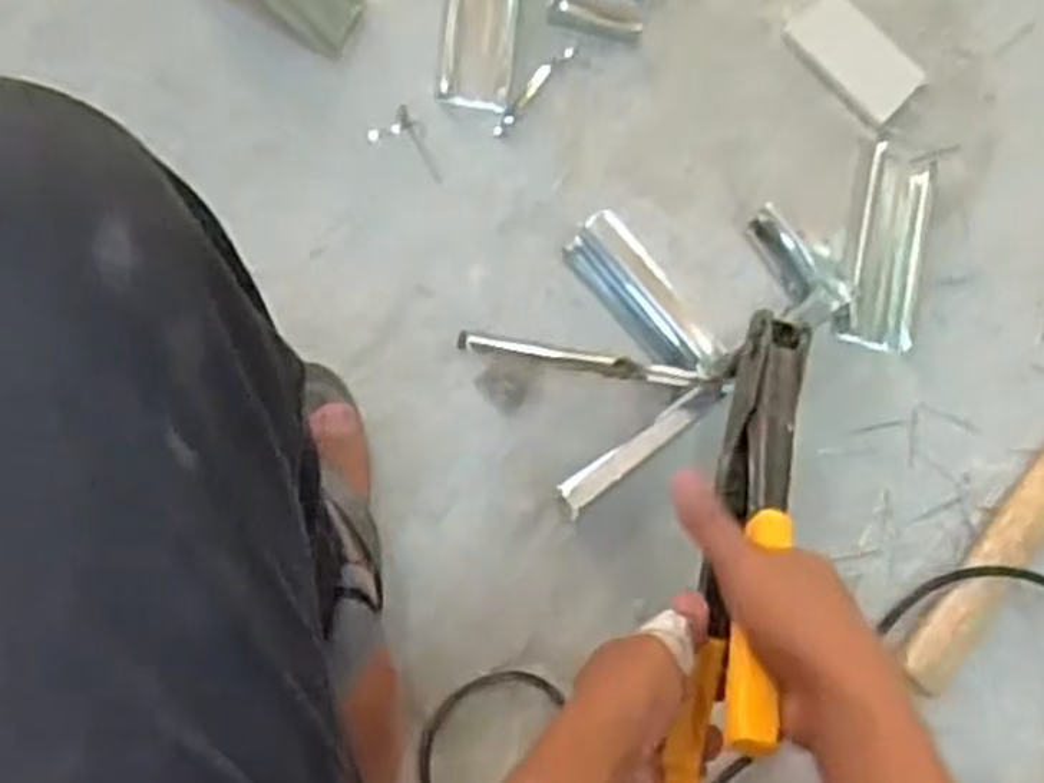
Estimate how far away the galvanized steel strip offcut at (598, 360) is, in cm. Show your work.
Edge pixels: (458, 338), (710, 380)
Physical size ≈ 15.2 cm
Apparent size = √((710 - 458)² + (380 - 338)²) = 255 px
Focal length ≈ 1110 px
Depth = focal length × physical size / apparent size = 1110 × 15.2 / 255 = 66.2 cm
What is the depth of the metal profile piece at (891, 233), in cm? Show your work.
Edge pixels: (899, 150), (870, 347)
Physical size ≈ 13.6 cm
Apparent size = √((899 - 870)² + (347 - 150)²) = 199 px
Depth = focal length × physical size / apparent size = 1110 × 13.6 / 199 = 75.9 cm
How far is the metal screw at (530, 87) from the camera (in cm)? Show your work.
Edge pixels: (570, 46), (493, 135)
Physical size ≈ 8.0 cm
Apparent size = √((570 - 493)² + (135 - 46)²) = 118 px
Depth = focal length × physical size / apparent size = 1110 × 8.0 / 118 = 75.3 cm
